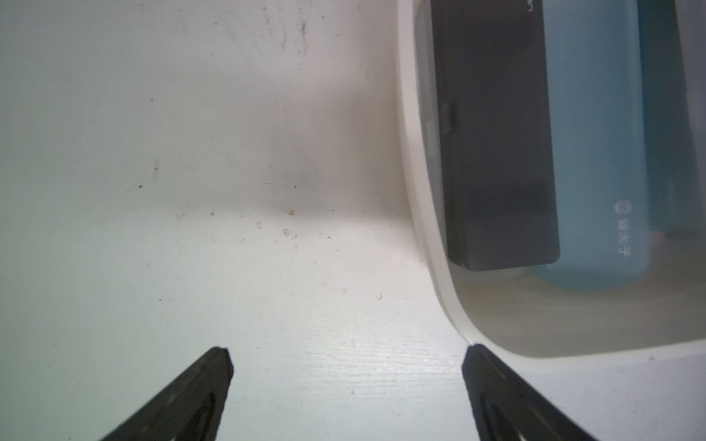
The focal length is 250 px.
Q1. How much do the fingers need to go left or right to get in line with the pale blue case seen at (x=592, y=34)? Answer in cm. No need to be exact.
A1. 18 centimeters right.

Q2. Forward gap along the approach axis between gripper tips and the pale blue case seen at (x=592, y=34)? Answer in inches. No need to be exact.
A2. Roughly 6 inches.

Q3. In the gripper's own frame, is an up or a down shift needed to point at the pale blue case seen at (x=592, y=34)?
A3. Up.

